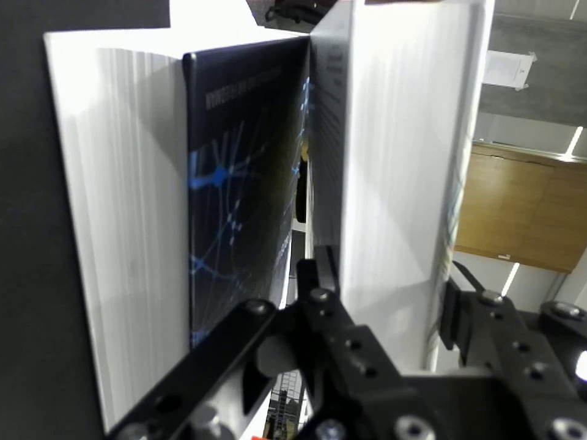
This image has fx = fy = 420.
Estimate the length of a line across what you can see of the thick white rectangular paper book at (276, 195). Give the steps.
Physical size ≈ 13.9 cm
Endpoints: (74, 226), (465, 167)
Size in the image = √((465 − 74)² + (226 − 167)²) = 395 px
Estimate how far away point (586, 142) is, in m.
3.66
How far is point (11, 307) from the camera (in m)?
0.14
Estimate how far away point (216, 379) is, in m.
0.09
